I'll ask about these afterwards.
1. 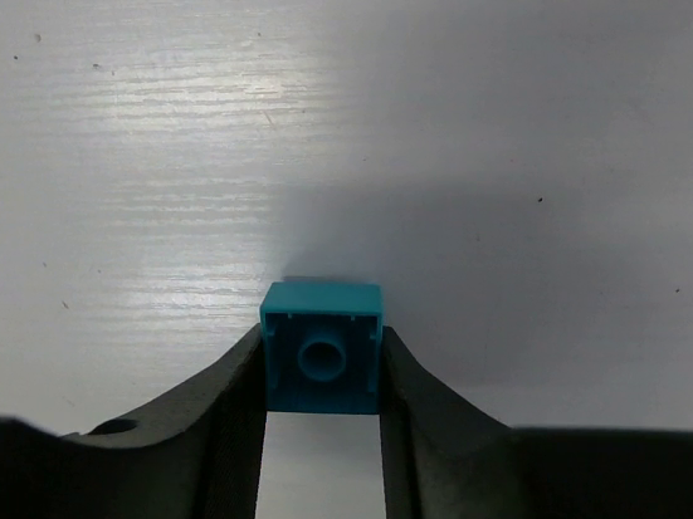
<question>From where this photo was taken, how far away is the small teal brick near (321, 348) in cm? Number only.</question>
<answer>13.0</answer>
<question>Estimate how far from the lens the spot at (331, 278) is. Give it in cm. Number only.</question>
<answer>14.1</answer>
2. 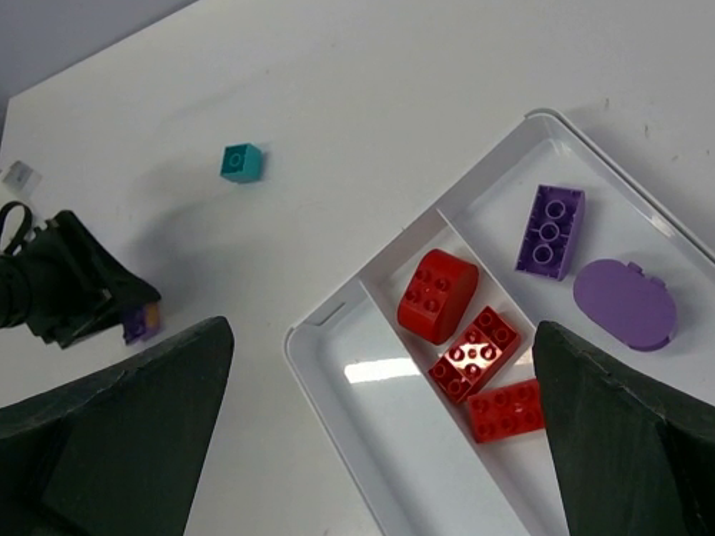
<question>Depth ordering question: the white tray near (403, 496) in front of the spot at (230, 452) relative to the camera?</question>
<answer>Yes.</answer>
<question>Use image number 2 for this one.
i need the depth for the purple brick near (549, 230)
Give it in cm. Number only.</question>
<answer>37.6</answer>
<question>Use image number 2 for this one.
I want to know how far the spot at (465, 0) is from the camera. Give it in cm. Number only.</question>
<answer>48.2</answer>
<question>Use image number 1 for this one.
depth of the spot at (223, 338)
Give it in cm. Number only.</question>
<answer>14.9</answer>
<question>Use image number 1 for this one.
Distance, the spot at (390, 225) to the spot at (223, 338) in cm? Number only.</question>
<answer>6.1</answer>
